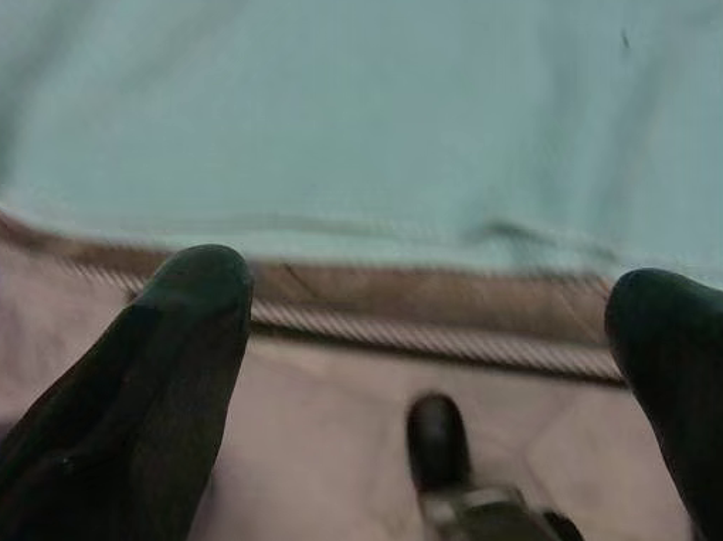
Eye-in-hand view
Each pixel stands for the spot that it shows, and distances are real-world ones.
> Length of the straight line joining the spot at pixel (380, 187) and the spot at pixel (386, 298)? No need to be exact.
About 6 cm
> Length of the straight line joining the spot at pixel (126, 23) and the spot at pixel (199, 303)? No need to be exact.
About 22 cm
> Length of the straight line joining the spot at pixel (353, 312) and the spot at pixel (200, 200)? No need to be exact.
About 9 cm
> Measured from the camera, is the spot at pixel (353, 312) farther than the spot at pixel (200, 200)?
Yes
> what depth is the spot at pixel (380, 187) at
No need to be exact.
About 24 cm
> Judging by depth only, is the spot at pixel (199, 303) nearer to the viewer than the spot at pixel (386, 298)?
Yes
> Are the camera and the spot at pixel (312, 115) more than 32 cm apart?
No
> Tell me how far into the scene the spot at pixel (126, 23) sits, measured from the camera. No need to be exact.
About 26 cm
